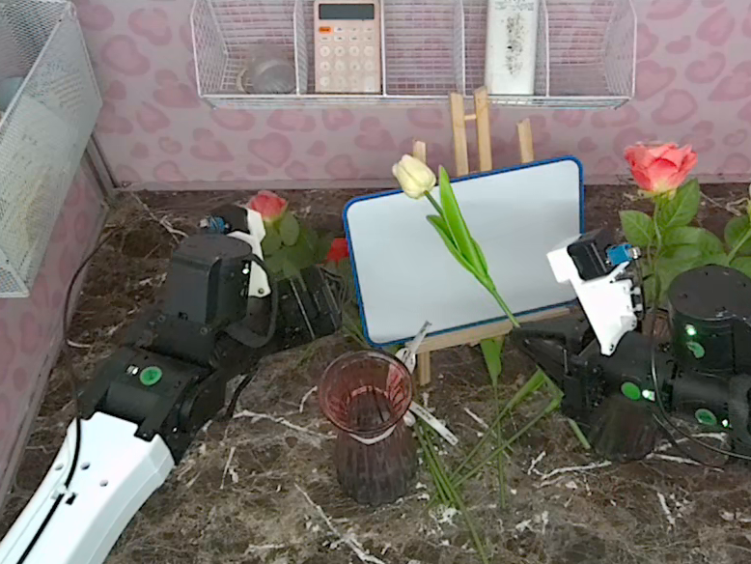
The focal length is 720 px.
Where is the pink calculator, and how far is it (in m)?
(347, 34), 0.956 m
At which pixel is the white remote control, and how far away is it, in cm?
(512, 17), 93.9 cm
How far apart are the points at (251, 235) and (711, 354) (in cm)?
41.8
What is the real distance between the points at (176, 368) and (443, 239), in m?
0.27
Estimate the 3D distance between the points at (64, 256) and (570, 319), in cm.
88.3
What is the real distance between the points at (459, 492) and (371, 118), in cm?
59.9
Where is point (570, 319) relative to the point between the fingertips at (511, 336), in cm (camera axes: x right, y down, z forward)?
4.5, -2.0, -4.3
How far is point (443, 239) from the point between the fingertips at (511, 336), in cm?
11.0
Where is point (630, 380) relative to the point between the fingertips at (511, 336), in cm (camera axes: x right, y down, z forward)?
7.9, 2.1, -9.5
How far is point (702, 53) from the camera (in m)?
1.09
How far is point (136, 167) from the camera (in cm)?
125.4
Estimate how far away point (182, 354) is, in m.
0.56
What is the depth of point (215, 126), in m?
1.18
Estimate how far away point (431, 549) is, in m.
0.85
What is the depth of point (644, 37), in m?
1.06
